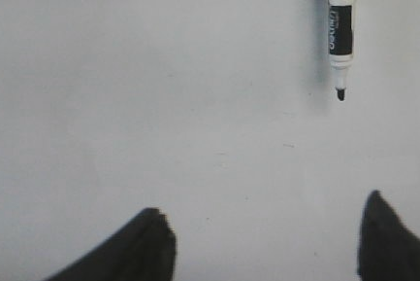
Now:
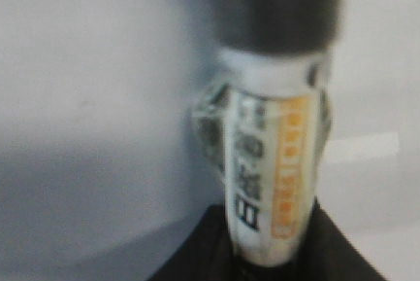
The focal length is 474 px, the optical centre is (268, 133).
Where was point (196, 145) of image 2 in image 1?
out of view
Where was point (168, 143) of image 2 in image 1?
out of view
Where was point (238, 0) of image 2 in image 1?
out of view
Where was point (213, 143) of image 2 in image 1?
out of view
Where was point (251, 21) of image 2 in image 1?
out of view
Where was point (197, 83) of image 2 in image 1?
out of view
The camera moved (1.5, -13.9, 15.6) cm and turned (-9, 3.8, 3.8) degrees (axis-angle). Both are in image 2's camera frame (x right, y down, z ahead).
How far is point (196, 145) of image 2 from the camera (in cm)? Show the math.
Same point in image 1: out of view, so can't triangulate
Estimated depth ≈ 11.1 cm
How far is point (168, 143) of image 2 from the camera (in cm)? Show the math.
Same point in image 1: out of view, so can't triangulate
Estimated depth ≈ 11.0 cm
